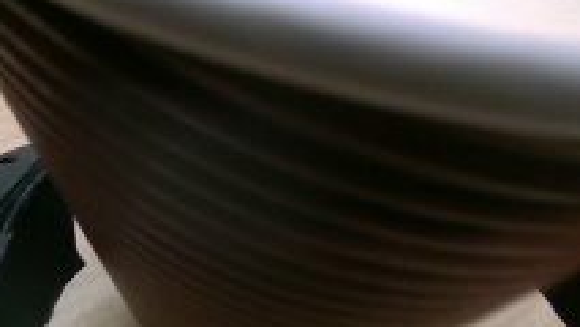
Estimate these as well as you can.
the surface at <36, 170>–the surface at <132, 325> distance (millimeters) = 51
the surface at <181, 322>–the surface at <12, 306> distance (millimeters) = 21
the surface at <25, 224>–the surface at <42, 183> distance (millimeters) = 7
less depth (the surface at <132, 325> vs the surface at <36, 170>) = surface at <36, 170>
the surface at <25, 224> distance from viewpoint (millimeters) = 75
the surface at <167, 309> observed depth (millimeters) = 72
